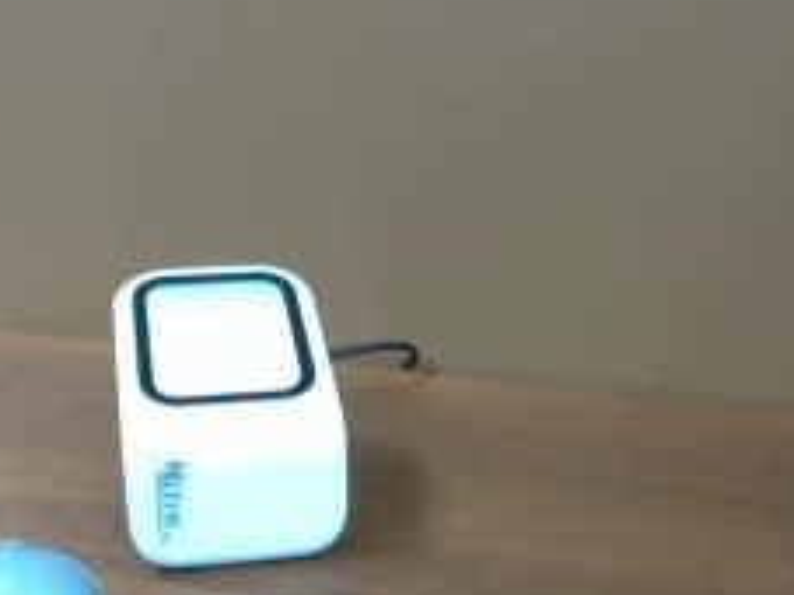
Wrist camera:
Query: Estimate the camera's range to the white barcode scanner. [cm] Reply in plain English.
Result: 46.4 centimeters from the camera.
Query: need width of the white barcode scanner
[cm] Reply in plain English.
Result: About 8.9 centimeters.
